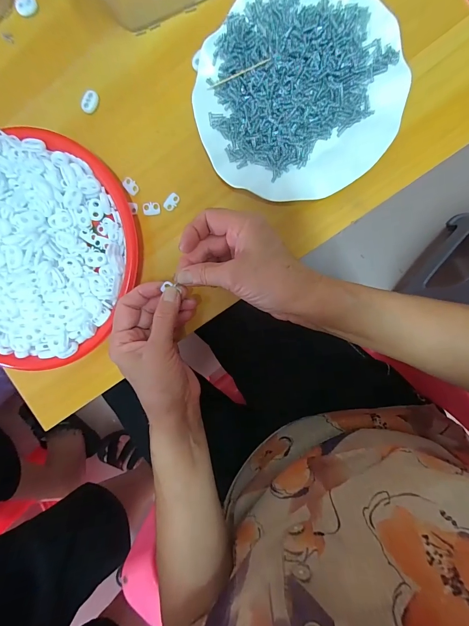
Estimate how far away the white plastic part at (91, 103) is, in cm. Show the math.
Edges: (89, 89), (89, 114)
True span ≈ 2.5 cm
Apparent span = 114 - 89 = 25 px
Focal length ≈ 300 px
Distance from the camera = focal length * true span / apparent span = 300 * 2.5 / 25 = 30.0 cm
